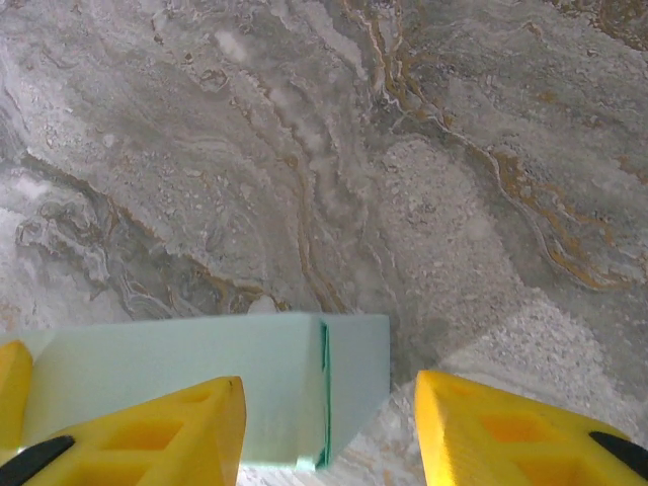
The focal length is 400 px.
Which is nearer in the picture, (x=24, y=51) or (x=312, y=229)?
(x=312, y=229)

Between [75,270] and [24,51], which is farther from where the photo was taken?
[24,51]

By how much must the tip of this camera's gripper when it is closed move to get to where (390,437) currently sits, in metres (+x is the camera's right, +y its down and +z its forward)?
(0.032, 0.063, 0.107)

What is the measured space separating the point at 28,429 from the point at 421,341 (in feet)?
0.540

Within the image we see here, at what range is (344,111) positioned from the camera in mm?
232

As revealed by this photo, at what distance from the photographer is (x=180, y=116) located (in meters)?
0.271

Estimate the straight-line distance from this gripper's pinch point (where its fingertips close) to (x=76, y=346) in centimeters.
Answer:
8.0

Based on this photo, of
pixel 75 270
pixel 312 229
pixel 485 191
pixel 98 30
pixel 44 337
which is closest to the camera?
pixel 44 337

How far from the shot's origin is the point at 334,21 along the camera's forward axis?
0.795ft

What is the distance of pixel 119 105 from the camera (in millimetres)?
291

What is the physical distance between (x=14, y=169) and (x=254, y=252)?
0.770 ft

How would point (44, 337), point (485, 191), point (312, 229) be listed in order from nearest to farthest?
point (44, 337)
point (485, 191)
point (312, 229)

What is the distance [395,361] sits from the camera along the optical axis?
204 mm

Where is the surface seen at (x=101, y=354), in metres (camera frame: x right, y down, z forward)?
(-0.065, 0.032, 0.114)

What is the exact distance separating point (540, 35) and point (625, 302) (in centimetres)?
13.8

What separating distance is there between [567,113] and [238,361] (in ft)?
0.635

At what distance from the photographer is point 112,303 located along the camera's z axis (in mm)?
268

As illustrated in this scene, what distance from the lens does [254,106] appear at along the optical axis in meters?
0.253

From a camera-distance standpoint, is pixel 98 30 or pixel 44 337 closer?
pixel 44 337

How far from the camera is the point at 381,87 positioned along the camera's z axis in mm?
227

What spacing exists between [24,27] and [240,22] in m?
0.218

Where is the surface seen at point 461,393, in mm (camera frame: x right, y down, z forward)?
(27, 30, 80)

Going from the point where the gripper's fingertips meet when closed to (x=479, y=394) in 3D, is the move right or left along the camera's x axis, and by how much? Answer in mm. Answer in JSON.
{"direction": "right", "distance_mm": 29}

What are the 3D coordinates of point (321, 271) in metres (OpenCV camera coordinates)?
(-0.002, 0.016, 0.224)

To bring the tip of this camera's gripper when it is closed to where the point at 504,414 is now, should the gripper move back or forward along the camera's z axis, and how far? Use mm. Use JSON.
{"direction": "back", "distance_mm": 22}

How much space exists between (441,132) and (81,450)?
8.02 inches

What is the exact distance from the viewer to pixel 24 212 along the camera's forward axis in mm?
309
